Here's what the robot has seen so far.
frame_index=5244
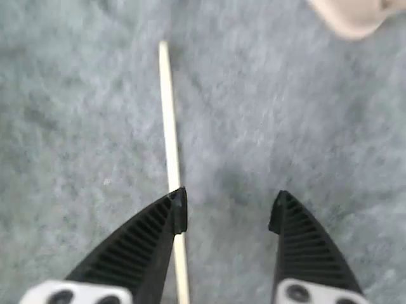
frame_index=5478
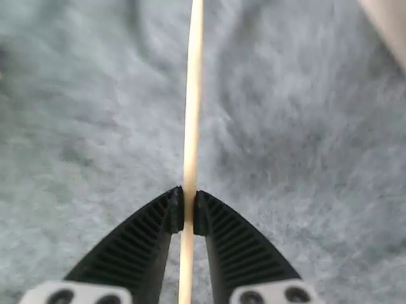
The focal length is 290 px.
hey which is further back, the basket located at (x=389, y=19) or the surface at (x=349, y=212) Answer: The surface at (x=349, y=212)
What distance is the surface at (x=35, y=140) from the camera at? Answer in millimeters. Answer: About 142 mm
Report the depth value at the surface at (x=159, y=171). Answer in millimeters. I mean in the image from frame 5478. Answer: About 150 mm
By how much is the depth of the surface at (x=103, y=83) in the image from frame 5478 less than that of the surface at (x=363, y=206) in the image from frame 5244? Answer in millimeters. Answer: 44 mm
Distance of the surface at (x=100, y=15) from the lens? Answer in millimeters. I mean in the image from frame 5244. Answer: About 145 mm
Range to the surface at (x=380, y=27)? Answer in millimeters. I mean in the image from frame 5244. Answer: About 166 mm
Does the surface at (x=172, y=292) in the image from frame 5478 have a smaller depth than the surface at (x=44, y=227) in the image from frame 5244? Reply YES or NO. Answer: NO
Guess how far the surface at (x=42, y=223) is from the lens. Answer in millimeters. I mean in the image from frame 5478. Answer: About 160 mm
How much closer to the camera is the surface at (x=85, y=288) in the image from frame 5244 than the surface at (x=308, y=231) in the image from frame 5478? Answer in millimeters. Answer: 94 mm
